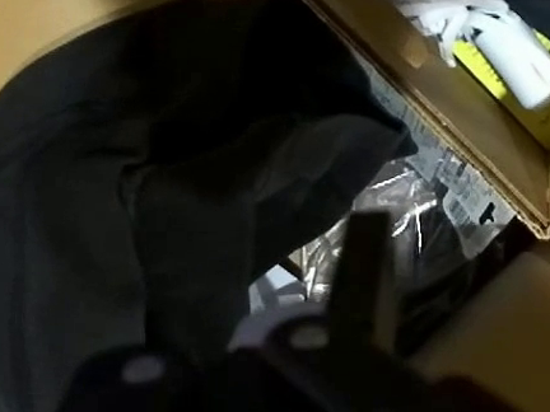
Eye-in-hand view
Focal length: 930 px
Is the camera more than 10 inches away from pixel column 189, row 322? Yes
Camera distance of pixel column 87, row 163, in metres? I'd say 0.499 metres.
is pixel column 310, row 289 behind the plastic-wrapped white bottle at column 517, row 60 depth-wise Yes
